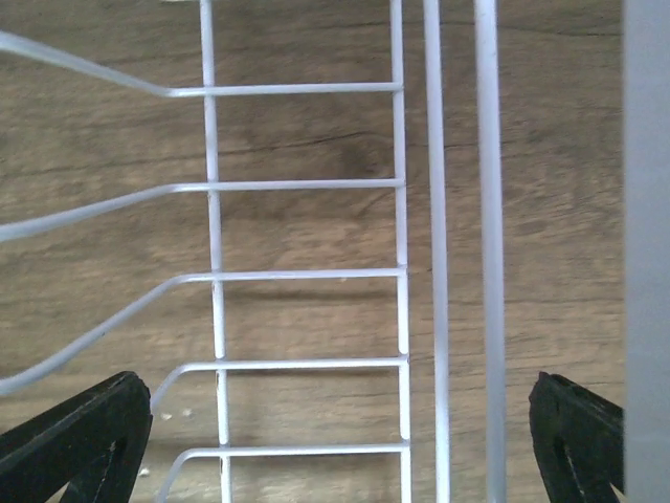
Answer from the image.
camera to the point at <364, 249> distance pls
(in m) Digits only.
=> 0.158
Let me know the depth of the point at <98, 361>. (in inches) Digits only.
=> 6.3
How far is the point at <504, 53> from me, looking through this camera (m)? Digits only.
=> 0.154
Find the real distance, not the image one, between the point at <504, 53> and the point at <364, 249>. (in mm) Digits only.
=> 91
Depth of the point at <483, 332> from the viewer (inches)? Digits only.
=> 6.2
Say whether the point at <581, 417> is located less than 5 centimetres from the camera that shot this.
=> No.
